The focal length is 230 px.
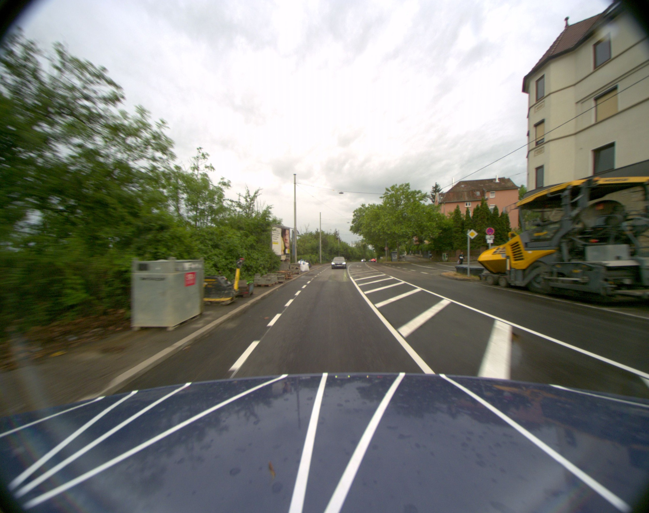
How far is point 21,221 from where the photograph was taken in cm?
418

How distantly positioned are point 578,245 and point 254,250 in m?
14.5

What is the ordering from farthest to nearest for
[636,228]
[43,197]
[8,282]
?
[636,228] > [43,197] > [8,282]

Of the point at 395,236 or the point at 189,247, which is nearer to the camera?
the point at 189,247

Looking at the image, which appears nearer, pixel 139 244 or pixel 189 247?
pixel 139 244

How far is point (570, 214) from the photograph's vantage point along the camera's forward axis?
725 cm

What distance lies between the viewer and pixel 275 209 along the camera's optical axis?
578 inches

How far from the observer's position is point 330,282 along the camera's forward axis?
46.7 ft

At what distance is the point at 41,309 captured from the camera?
15.3 feet

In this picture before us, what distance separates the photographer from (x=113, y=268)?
529 cm

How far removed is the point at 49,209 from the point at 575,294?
14774 mm

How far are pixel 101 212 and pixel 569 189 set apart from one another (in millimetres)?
14193

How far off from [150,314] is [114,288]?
92.0 inches

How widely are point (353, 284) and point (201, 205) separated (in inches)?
368

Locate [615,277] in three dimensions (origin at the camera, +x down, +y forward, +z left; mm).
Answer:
(526, 6419, -8154)

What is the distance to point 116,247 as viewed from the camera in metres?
6.63

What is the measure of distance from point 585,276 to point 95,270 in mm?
13064

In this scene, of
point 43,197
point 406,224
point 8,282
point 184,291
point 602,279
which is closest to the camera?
point 8,282

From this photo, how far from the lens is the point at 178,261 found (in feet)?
23.7

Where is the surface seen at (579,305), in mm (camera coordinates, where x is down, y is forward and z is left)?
(1444, 7147, -7941)

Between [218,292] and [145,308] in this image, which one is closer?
[145,308]

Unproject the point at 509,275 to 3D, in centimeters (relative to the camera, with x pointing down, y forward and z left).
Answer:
(70, 989, -798)

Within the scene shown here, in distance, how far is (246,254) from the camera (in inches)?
483
